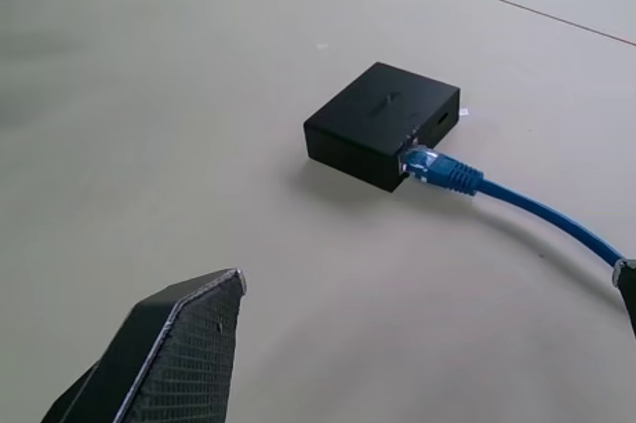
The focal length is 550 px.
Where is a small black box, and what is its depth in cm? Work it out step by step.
Location: (391, 109)
Opposite edges: (337, 169), (424, 77)
Apparent span = √((424 - 337)² + (169 - 77)²) = 127 px
Physical span ≈ 5.8 cm
Distance = focal length · physical span / apparent span = 550 · 5.8 / 127 = 25.1 cm
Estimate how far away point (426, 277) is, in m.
0.199
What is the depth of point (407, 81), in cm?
24.3
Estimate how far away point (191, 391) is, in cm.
7.5
